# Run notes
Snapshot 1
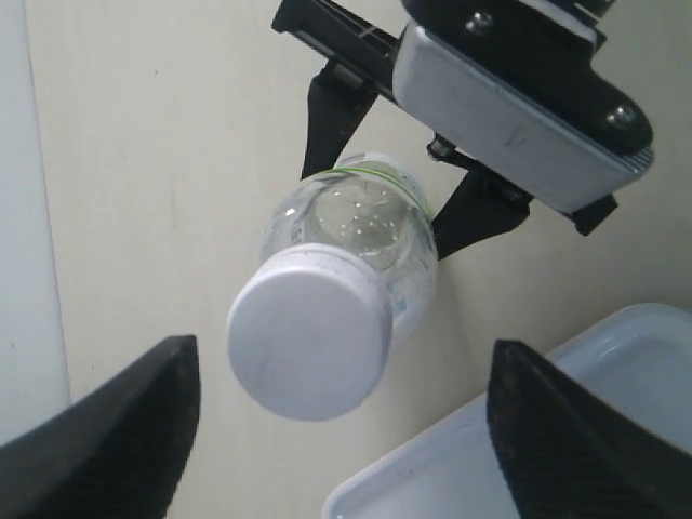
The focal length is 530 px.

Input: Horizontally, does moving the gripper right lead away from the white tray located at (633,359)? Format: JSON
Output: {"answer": false}
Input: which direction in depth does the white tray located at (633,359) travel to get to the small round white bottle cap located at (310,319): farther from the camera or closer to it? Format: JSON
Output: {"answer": "closer"}
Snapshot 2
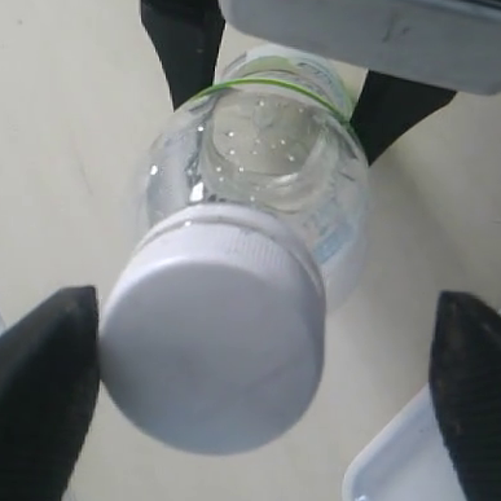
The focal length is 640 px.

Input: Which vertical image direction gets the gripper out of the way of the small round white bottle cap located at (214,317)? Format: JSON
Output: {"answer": "down"}
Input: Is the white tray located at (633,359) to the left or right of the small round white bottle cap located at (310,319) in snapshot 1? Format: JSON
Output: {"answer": "right"}
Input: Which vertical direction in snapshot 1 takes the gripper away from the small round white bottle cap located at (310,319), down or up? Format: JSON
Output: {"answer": "down"}
